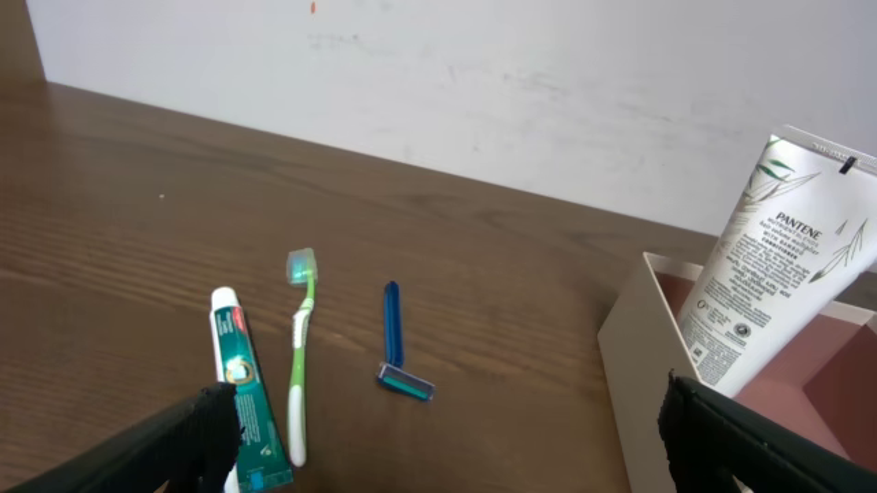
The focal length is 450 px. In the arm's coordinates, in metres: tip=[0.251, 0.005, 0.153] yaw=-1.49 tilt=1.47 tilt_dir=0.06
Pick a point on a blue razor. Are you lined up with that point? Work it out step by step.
Blue razor: pixel (393, 378)
Spot straight below the gripper: below the image
Error right in the image: about 0.006 m
Error up in the image: about 0.143 m
Image right, in the arm's axes = (cos(yaw), sin(yaw)) = (cos(-1.49), sin(-1.49)) = (0.081, -0.997)
Image up, in the arm's axes = (-sin(yaw), cos(yaw)) = (0.997, 0.081)
Move = error right * image right + error up * image up = 0.006 * (0.081, -0.997) + 0.143 * (0.997, 0.081) = (0.143, 0.006) m
Target = tip + move = (0.251, 0.005) + (0.143, 0.006) = (0.394, 0.011) m
Distance to move = sqrt(0.143^2 + 0.006^2) = 0.143 m
Lined up (within 0.02 m)? 0.143 >= 0.02, so no
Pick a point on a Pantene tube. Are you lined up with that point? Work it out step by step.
Pantene tube: pixel (796, 248)
Spot straight below the gripper: below the image
Error right in the image: about 0.190 m
Error up in the image: about 0.130 m
Image right, in the arm's axes = (cos(yaw), sin(yaw)) = (cos(-1.49), sin(-1.49)) = (0.081, -0.997)
Image up, in the arm's axes = (-sin(yaw), cos(yaw)) = (0.997, 0.081)
Move = error right * image right + error up * image up = 0.190 * (0.081, -0.997) + 0.130 * (0.997, 0.081) = (0.145, -0.179) m
Target = tip + move = (0.251, 0.005) + (0.145, -0.179) = (0.396, -0.174) m
Distance to move = sqrt(0.145^2 + (-0.179)^2) = 0.230 m
Lined up (within 0.02 m)? 0.230 >= 0.02, so no
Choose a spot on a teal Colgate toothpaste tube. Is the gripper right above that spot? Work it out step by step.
Teal Colgate toothpaste tube: pixel (263, 471)
Spot straight below the gripper: below the image
Error right in the image: about -0.056 m
Error up in the image: about 0.070 m
Image right, in the arm's axes = (cos(yaw), sin(yaw)) = (cos(-1.49), sin(-1.49)) = (0.081, -0.997)
Image up, in the arm's axes = (-sin(yaw), cos(yaw)) = (0.997, 0.081)
Move = error right * image right + error up * image up = -0.056 * (0.081, -0.997) + 0.070 * (0.997, 0.081) = (0.065, 0.062) m
Target = tip + move = (0.251, 0.005) + (0.065, 0.062) = (0.316, 0.067) m
Distance to move = sqrt(0.065^2 + 0.062^2) = 0.090 m
Lined up (within 0.02 m)? 0.090 >= 0.02, so no
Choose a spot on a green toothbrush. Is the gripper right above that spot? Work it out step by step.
Green toothbrush: pixel (303, 262)
Spot straight below the gripper: below the image
Error right in the image: about -0.082 m
Error up in the image: about 0.243 m
Image right, in the arm's axes = (cos(yaw), sin(yaw)) = (cos(-1.49), sin(-1.49)) = (0.081, -0.997)
Image up, in the arm's axes = (-sin(yaw), cos(yaw)) = (0.997, 0.081)
Move = error right * image right + error up * image up = -0.082 * (0.081, -0.997) + 0.243 * (0.997, 0.081) = (0.236, 0.101) m
Target = tip + move = (0.251, 0.005) + (0.236, 0.101) = (0.487, 0.106) m
Distance to move = sqrt(0.236^2 + 0.101^2) = 0.257 m
Lined up (within 0.02 m)? 0.257 >= 0.02, so no
